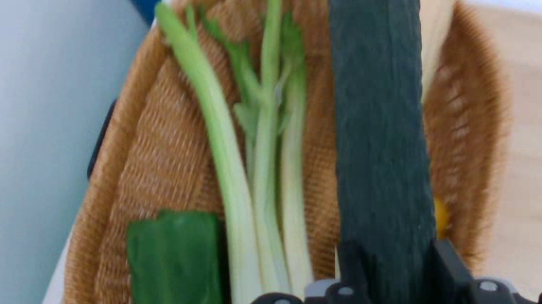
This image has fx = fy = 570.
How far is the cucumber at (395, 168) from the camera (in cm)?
19.8
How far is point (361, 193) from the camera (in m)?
0.191
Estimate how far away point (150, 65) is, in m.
0.425
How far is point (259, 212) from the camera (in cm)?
38.9
